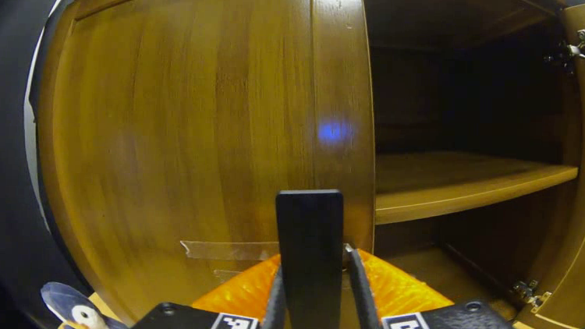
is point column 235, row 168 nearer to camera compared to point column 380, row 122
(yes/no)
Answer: yes
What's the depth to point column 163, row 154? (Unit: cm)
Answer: 13.3 cm
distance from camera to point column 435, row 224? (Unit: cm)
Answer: 49.0 cm
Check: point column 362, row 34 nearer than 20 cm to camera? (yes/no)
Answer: yes
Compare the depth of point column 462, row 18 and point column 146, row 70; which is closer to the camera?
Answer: point column 146, row 70
